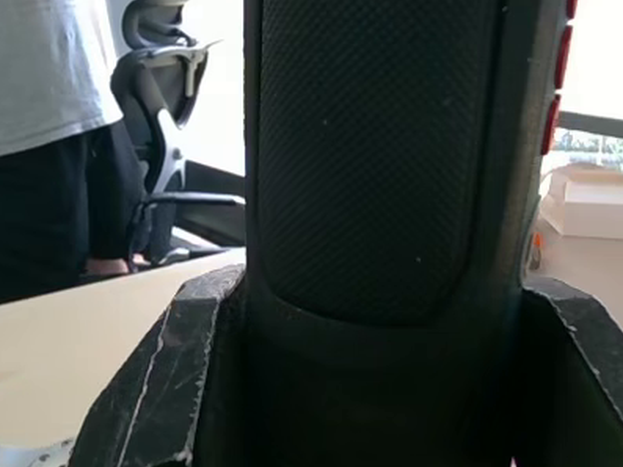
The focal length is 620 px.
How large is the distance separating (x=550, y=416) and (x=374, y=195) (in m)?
0.034

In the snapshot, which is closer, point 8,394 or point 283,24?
point 283,24

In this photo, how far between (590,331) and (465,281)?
1.7 centimetres

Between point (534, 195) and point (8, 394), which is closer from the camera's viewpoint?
point (534, 195)

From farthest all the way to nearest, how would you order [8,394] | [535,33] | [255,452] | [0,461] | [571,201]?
[571,201], [8,394], [0,461], [255,452], [535,33]

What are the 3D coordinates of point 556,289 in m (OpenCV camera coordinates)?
(0.031, 0.007, 0.077)

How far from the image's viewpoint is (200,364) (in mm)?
66

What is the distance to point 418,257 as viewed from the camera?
6.2cm

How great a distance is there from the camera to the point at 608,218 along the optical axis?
62.8 centimetres

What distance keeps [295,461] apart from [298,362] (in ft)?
0.048

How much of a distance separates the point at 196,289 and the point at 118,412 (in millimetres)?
22

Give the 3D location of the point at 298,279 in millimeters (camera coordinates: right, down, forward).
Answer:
(-1, 5, 67)

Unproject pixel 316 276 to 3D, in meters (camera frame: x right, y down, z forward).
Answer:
(0.001, 0.005, 0.065)

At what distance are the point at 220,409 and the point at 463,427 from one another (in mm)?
28

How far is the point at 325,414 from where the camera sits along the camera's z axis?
7.2 cm

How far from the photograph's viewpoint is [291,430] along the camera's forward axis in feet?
0.246

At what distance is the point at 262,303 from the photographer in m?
0.072

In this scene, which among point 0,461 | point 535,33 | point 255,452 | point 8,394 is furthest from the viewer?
point 8,394

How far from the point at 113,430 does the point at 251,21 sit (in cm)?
4.3

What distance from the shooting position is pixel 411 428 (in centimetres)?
7.1

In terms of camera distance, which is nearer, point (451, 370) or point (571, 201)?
point (451, 370)

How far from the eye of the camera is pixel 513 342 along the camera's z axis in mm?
74

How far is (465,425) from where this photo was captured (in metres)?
0.072
